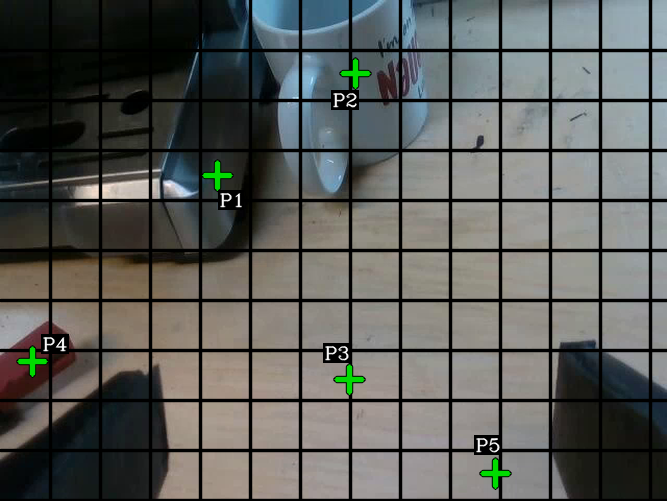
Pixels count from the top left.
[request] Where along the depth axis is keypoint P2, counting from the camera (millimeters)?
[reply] 308 mm
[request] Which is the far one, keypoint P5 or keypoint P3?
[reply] Keypoint P3
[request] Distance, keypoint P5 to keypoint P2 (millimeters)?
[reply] 191 mm
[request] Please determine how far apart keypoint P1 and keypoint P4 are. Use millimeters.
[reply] 128 mm
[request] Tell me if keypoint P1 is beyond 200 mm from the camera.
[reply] Yes
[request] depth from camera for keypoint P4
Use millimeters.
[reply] 315 mm
